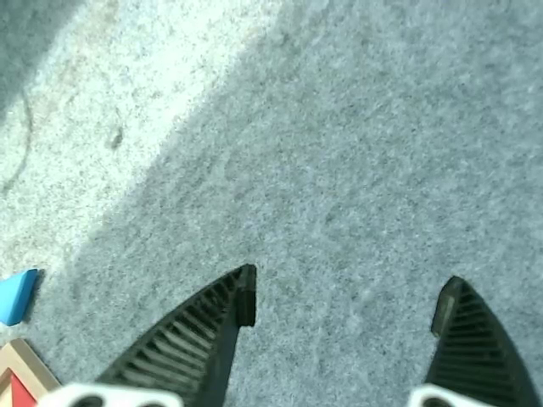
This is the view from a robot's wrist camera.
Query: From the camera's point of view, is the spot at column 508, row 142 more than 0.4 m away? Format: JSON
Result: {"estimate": false}
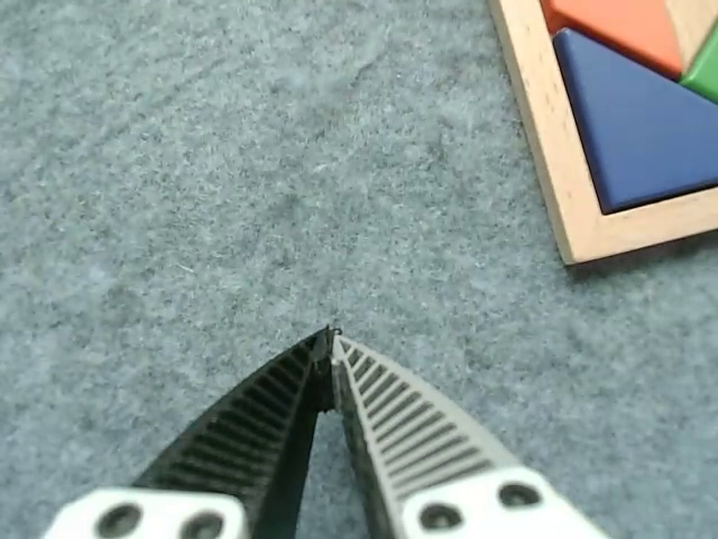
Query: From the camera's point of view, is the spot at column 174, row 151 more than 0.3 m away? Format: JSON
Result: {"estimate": false}
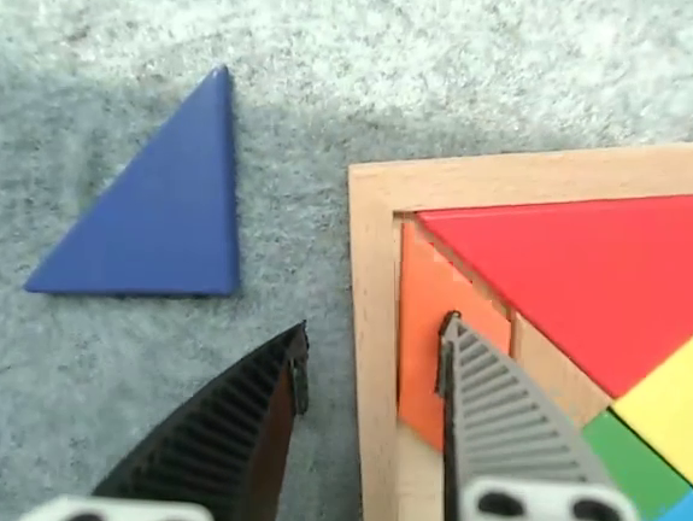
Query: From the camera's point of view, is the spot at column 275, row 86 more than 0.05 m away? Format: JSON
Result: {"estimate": true}
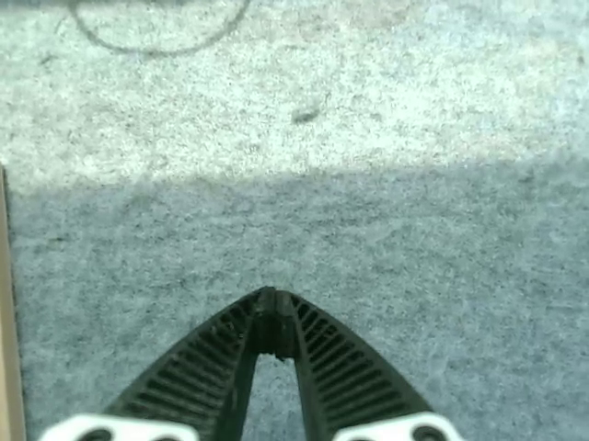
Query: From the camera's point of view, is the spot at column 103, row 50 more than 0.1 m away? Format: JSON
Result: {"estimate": true}
